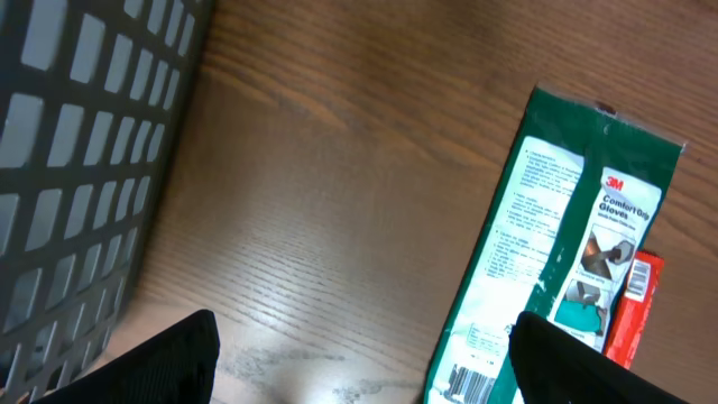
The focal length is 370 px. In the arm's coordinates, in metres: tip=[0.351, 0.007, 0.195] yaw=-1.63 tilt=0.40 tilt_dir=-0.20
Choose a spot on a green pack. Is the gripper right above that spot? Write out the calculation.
Green pack: pixel (581, 190)
Going straight down, the gripper lands at: (345, 227)
Gap right in the picture ≈ 0.188 m
Gap up in the picture ≈ 0.033 m
Picture right, in the arm's axes = (cos(yaw), sin(yaw)) = (cos(-1.63), sin(-1.63)) = (-0.059, -0.998)
Picture up, in the arm's axes = (-sin(yaw), cos(yaw)) = (0.998, -0.059)
Move = gap right · picture right + gap up · picture up = 0.188 · (-0.059, -0.998) + 0.033 · (0.998, -0.059) = (0.022, -0.190) m
New position = tip + move = (0.351, 0.007) + (0.022, -0.190) = (0.373, -0.183) m
Length of the move = √(0.022² + (-0.190)²) = 0.191 m
Lined up (within 0.02 m)? 0.191 ≥ 0.02, so no
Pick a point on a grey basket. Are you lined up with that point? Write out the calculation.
Grey basket: pixel (98, 55)
Going straight down, the gripper lands at: (345, 227)
Gap right in the picture ≈ -0.107 m
Gap up in the picture ≈ 0.090 m
Picture right, in the arm's axes = (cos(yaw), sin(yaw)) = (cos(-1.63), sin(-1.63)) = (-0.059, -0.998)
Picture up, in the arm's axes = (-sin(yaw), cos(yaw)) = (0.998, -0.059)
Move = gap right · picture right + gap up · picture up = -0.107 · (-0.059, -0.998) + 0.090 · (0.998, -0.059) = (0.096, 0.101) m
New position = tip + move = (0.351, 0.007) + (0.096, 0.101) = (0.447, 0.108) m
Length of the move = √(0.096² + 0.101²) = 0.139 m
Lined up (within 0.02 m)? 0.139 ≥ 0.02, so no
